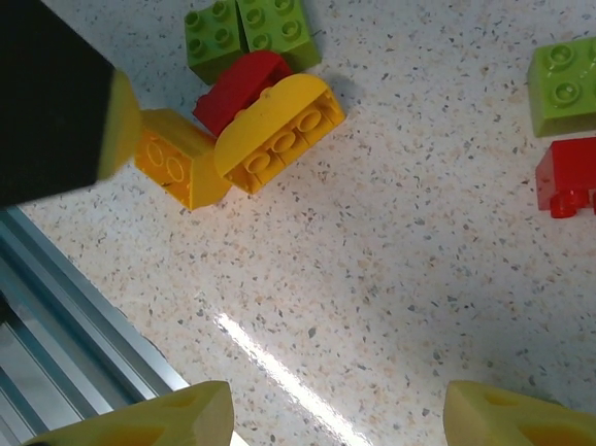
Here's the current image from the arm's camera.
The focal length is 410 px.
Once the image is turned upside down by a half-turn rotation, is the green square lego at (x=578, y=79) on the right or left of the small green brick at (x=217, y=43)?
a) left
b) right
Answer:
a)
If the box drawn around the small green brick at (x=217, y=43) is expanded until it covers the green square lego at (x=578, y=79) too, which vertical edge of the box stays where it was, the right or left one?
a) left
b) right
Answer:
a)
